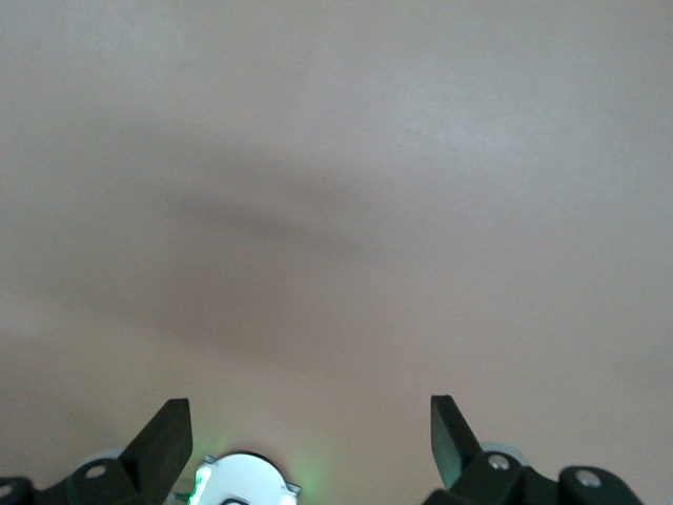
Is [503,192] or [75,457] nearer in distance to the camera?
[503,192]

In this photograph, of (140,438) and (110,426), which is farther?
(110,426)

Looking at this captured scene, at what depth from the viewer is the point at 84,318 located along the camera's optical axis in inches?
26.54

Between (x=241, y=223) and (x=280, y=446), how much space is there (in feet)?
1.312

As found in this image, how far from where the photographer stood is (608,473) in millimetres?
97

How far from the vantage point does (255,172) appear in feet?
1.956

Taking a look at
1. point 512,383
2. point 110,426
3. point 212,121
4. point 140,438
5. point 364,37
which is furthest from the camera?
point 110,426

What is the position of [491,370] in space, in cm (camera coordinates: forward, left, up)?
(64.1, -24.1, -18.5)

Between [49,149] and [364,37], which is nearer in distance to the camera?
[364,37]

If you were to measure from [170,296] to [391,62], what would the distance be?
48.5 cm

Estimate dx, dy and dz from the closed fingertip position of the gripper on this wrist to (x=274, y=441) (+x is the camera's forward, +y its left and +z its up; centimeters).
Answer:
(54.8, 10.2, -26.9)

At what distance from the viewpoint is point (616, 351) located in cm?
61.0

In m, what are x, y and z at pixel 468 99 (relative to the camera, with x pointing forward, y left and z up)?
(0.536, -0.171, 0.205)

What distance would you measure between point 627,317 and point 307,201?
1.643 ft

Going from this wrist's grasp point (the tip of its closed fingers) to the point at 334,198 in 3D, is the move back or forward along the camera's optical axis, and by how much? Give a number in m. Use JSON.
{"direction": "forward", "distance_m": 0.431}

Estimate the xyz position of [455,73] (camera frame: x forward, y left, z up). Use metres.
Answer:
(0.529, -0.152, 0.237)

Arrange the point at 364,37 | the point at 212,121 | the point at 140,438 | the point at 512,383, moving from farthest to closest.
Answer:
the point at 512,383 → the point at 212,121 → the point at 364,37 → the point at 140,438

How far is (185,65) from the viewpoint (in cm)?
55.9

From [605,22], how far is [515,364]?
48.0cm

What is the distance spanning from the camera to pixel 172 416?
0.438ft

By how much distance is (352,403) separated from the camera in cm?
67.8

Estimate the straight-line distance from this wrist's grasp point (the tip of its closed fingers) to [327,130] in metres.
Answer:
0.468

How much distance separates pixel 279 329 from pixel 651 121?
1.957 ft

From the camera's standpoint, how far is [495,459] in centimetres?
10.5

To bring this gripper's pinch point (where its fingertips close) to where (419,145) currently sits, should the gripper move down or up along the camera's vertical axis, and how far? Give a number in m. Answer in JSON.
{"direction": "up", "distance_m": 0.209}

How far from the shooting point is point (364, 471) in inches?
27.97

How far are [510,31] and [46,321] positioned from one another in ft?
2.734
